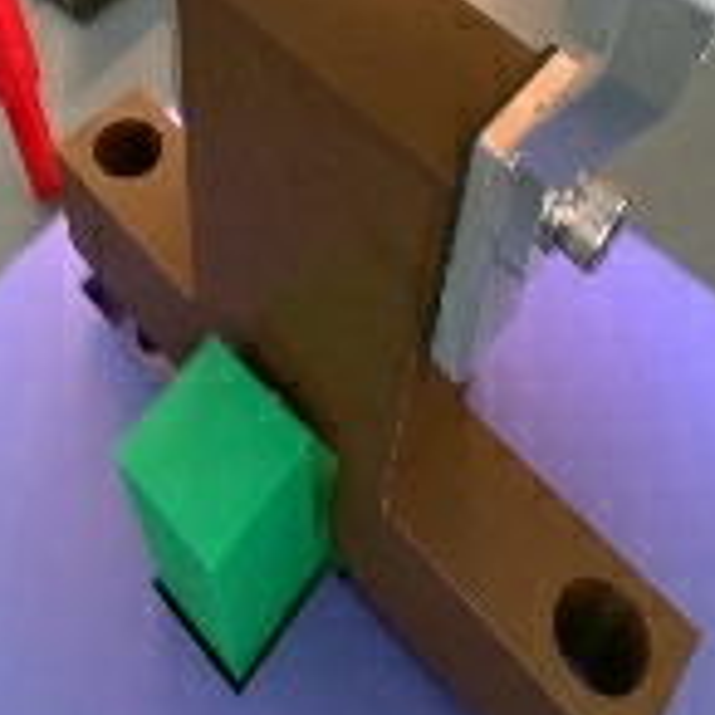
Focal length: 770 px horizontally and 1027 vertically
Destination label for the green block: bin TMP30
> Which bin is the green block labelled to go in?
Bin TMP30
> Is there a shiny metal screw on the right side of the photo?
Yes, there is.
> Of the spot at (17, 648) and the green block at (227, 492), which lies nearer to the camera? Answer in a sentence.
Checking the spot at (17, 648) against the green block at (227, 492), the one with less depth is the green block.
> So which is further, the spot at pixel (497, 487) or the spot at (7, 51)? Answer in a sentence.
Of the spot at pixel (497, 487) and the spot at (7, 51), the one farther from the camera is the spot at (7, 51).
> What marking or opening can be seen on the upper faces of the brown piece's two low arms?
Each arm has a dark round hole in it.
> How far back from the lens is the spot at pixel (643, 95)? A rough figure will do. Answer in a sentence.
The depth of the spot at pixel (643, 95) is 10cm.
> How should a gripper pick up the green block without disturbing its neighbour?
Grip it gently by its exposed sides and lift it straight up, keeping clear of the brown piece beside it.
